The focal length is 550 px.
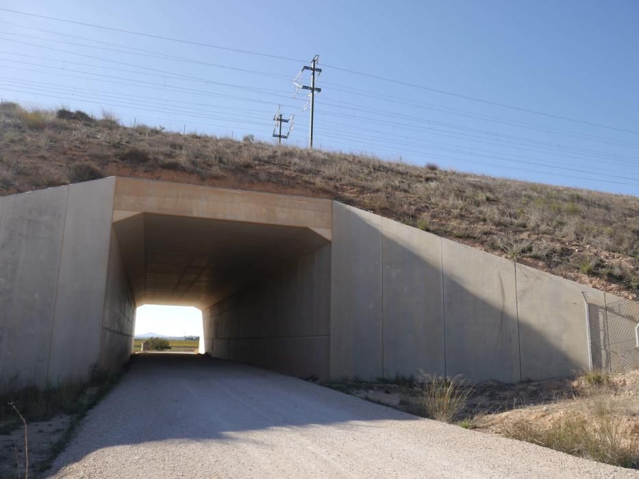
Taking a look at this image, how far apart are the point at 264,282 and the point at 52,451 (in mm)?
16945

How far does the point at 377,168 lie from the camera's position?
1102 inches

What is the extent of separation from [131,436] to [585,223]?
2214 cm

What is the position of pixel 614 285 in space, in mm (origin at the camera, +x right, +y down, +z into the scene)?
(9258, 1432, 17141)

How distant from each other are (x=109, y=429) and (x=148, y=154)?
1554cm

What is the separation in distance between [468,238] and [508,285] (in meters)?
3.48

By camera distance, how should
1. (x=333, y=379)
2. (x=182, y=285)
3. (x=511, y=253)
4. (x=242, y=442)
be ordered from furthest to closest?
(x=182, y=285) → (x=511, y=253) → (x=333, y=379) → (x=242, y=442)

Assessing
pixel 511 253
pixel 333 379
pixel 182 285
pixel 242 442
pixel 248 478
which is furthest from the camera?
pixel 182 285

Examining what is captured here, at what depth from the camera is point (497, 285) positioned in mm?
15758

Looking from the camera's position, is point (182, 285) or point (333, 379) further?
point (182, 285)

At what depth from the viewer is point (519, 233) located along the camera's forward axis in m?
20.5

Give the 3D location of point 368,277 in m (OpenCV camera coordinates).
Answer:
(1.38, 1.08, 15.46)

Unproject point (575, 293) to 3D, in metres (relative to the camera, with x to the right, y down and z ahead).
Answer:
(7.48, 1.57, 15.93)

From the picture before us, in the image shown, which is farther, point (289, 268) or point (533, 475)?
point (289, 268)

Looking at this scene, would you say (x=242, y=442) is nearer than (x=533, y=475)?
No

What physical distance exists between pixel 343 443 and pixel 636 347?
1179cm

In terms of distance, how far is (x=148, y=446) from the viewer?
6723 mm

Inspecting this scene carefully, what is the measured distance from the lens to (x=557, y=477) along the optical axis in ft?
18.6

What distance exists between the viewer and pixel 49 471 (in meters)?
5.78

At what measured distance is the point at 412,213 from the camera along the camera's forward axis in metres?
20.7

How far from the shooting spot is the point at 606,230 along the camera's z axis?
907 inches

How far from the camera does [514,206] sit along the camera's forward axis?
977 inches

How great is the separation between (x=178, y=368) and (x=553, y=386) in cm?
1251
